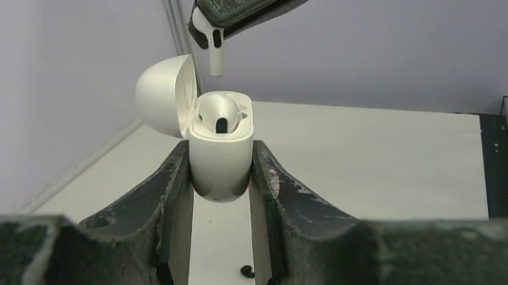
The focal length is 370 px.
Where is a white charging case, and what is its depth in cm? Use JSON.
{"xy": [166, 91], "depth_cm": 10.9}
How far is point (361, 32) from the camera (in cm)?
78.7
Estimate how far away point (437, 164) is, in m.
0.583
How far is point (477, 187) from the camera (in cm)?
52.5
